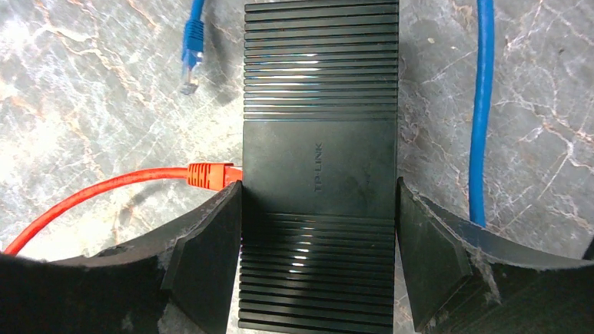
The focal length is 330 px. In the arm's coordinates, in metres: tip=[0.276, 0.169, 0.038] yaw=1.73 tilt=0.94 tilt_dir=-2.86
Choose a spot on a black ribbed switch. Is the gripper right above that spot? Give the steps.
Black ribbed switch: pixel (320, 157)
Spot straight below the gripper: (320, 188)
Gap right in the image ≈ 0.002 m
Gap up in the image ≈ 0.013 m
Image right, in the arm's axes = (cos(yaw), sin(yaw)) = (cos(1.73), sin(1.73)) = (-0.159, 0.987)
Image up, in the arm's axes = (-sin(yaw), cos(yaw)) = (-0.987, -0.159)
Move = gap right × image right + gap up × image up = 0.002 × (-0.159, 0.987) + 0.013 × (-0.987, -0.159) = (-0.013, 0.000) m
New position = tip + move = (0.276, 0.169) + (-0.013, 0.000) = (0.263, 0.169) m
Distance to move = √((-0.013)² + 0.000²) = 0.013 m
Lined up (within 0.02 m)? 0.013 < 0.02, so yes
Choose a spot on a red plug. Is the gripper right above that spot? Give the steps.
Red plug: pixel (210, 174)
Spot straight below the gripper: (320, 188)
Gap right in the image ≈ -0.053 m
Gap up in the image ≈ 0.005 m
Image right, in the arm's axes = (cos(yaw), sin(yaw)) = (cos(1.73), sin(1.73)) = (-0.159, 0.987)
Image up, in the arm's axes = (-sin(yaw), cos(yaw)) = (-0.987, -0.159)
Move = gap right × image right + gap up × image up = -0.053 × (-0.159, 0.987) + 0.005 × (-0.987, -0.159) = (0.003, -0.053) m
New position = tip + move = (0.276, 0.169) + (0.003, -0.053) = (0.279, 0.116) m
Distance to move = √(0.003² + (-0.053)²) = 0.053 m
Lined up (within 0.02 m)? 0.053 ≥ 0.02, so no
